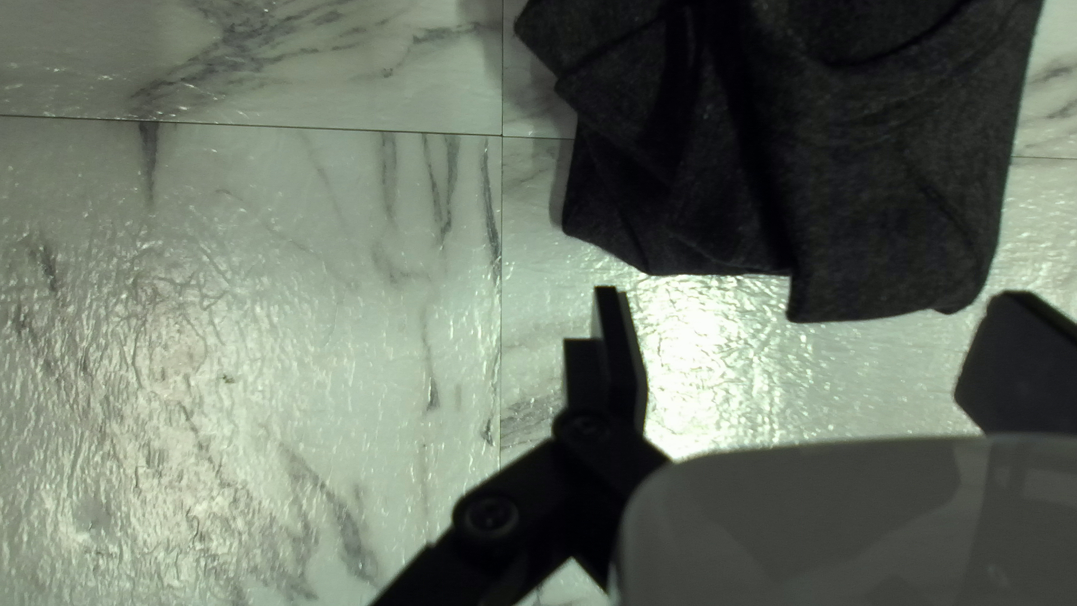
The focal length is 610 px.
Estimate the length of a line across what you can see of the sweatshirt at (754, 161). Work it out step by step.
Physical size ≈ 16.7 cm
Endpoints: (572, 161), (1009, 161)
Size in the image = 1009 - 572 = 437 px
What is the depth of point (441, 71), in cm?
23.6
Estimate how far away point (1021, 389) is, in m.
0.132
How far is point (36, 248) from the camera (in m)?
0.219
